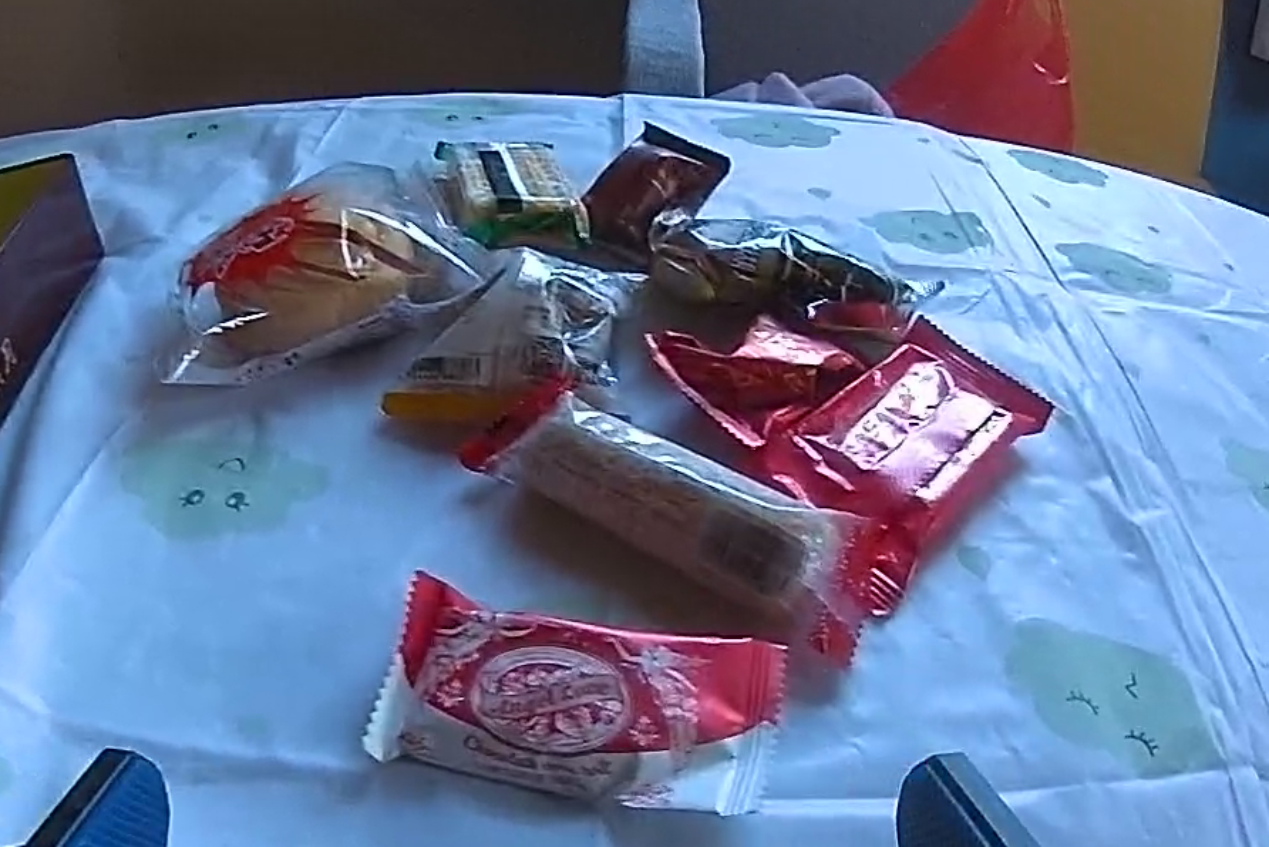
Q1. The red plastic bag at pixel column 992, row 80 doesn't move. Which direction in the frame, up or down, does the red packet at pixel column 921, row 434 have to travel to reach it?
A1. up

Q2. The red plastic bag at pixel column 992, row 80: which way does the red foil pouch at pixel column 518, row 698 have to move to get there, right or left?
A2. right

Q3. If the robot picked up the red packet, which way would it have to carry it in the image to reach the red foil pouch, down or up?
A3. down

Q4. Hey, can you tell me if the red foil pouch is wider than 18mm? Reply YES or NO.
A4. YES

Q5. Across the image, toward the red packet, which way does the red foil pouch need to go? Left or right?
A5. right

